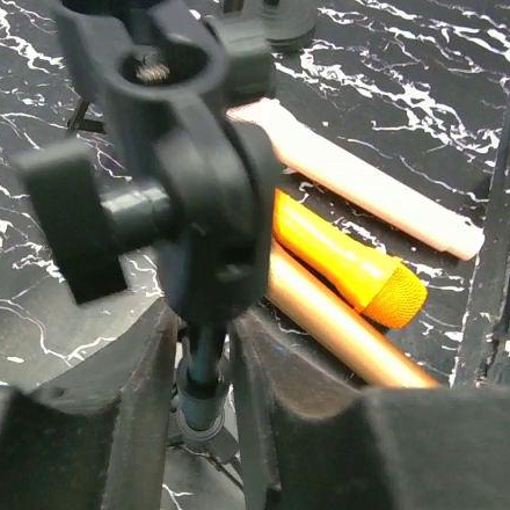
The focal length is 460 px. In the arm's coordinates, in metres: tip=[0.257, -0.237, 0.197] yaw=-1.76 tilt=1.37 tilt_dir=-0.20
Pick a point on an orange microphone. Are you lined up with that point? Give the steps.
Orange microphone: pixel (373, 282)
Spot straight below the gripper: (201, 309)
Gap right in the image ≈ 0.129 m
Gap up in the image ≈ 0.079 m
Image right, in the arm's axes = (cos(yaw), sin(yaw)) = (cos(-1.76), sin(-1.76)) = (-0.188, -0.982)
Image up, in the arm's axes = (-sin(yaw), cos(yaw)) = (0.982, -0.188)
Move = gap right · image right + gap up · image up = 0.129 · (-0.188, -0.982) + 0.079 · (0.982, -0.188) = (0.053, -0.142) m
Goal = tip + move = (0.257, -0.237) + (0.053, -0.142) = (0.310, -0.379) m
Distance to move = √(0.053² + (-0.142)²) = 0.152 m
Lined up (within 0.02 m)? 0.152 ≥ 0.02, so no
